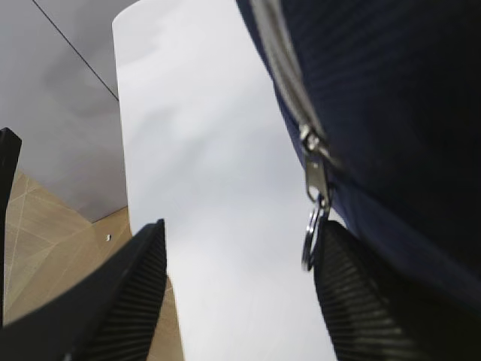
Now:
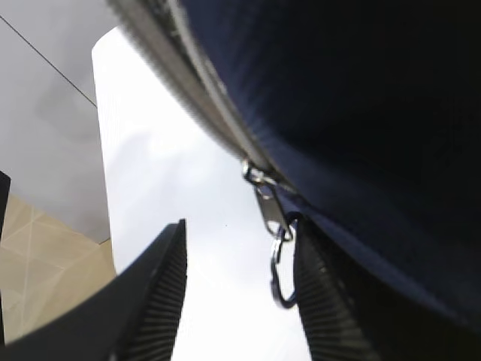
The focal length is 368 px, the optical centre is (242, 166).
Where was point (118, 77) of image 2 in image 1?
[140, 51]
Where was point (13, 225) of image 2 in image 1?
hidden
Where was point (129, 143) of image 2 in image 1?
[149, 118]
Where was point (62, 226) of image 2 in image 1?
[55, 200]
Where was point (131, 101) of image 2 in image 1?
[152, 77]
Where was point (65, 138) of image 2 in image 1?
[69, 112]
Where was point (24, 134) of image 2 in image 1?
[28, 104]
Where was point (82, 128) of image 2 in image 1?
[87, 104]
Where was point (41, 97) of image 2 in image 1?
[50, 68]
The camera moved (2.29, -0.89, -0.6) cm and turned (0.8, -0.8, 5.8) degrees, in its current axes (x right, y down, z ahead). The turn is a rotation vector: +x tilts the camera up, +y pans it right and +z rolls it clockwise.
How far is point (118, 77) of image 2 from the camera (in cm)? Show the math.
Match in image 1: (140, 51)
Lens distortion: small
With the camera's turn undone = (140, 51) rotated by (-0.8, 0.8, -5.8) degrees = (135, 68)
Disparity in x = 135 - 118 = 17 px
Pixels from centre = 135 - 242 = -107 px
Depth = (focal length * move right - pixels from centre * move ahead) / disparity = (368 * 2.29 - (-107) * (-0.6)) / 17 = (842.72 - 64.2) / 17 = 778.52 / 17 = 45.8 cm
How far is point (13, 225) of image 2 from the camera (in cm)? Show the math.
Match in image 1: hidden, so can't triangulate
Depth ~ 193.1 cm
